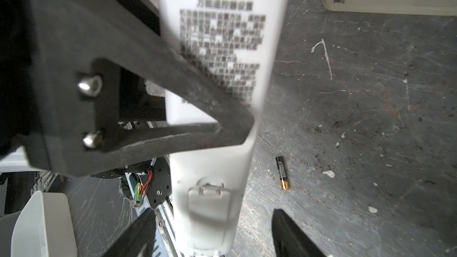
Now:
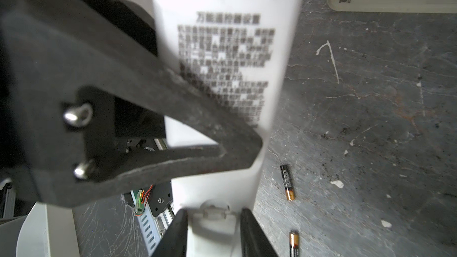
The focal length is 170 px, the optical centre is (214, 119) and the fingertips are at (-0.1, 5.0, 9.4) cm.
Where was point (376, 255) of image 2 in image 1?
[363, 238]
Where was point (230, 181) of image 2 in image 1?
[225, 159]
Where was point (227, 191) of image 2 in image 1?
[222, 169]
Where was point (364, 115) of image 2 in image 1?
[354, 109]
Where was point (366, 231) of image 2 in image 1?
[354, 217]
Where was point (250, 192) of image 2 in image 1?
[243, 170]
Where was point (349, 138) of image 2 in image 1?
[341, 131]
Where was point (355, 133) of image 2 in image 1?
[346, 126]
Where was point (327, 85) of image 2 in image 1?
[321, 81]
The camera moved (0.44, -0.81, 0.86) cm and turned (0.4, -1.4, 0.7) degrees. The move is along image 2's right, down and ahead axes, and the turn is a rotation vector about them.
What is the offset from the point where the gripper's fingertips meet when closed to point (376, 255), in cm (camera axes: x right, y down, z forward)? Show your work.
Same point in image 1: (363, 238)
Lens distortion: small
Without the rotation = (363, 238) rotated by (-0.4, 1.4, -0.7) degrees = (373, 241)
Parallax in y = 241 − 255 = -14 px
Pixels from centre = 241 − 119 = 122 px
Depth = (focal length × move down − pixels from centre × move ahead) ÷ parallax = (170 × (-0.81) − 122 × 0.86) ÷ (-14) = (-137.7 − 104.92) ÷ (-14) = -242.62 ÷ (-14) = 17.3 cm
Right of the camera ≈ 16.6 cm
Down from the camera ≈ 12.9 cm
From the fingertips = (right, down, depth) − fingertips = (16.6, 12.9, 17.3) − (-0.1, 5.0, 9.4) = (16.7, 7.9, 7.9) cm
Is that point where the fingertips would close? no
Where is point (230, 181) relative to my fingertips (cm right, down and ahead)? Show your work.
Same point in image 1: (225, 159)
Lens distortion: small
Without the rotation = (225, 159) rotated by (-0.4, 1.4, -0.7) degrees = (230, 160)
Parallax in y = 160 − 181 = -21 px
Pixels from centre = 160 − 119 = 41 px
Depth = (focal length × move down − pixels from centre × move ahead) ÷ parallax = (170 × (-0.81) − 41 × 0.86) ÷ (-21) = (-137.7 − 35.26) ÷ (-21) = -172.96 ÷ (-21) = 8.2 cm
Right of the camera ≈ 0.8 cm
Down from the camera ≈ 2.8 cm
From the fingertips = (right, down, depth) − fingertips = (0.8, 2.8, 8.2) − (-0.1, 5.0, 9.4) = (0.9, -2.2, -1.2) cm
Is that point where the fingertips would close? no
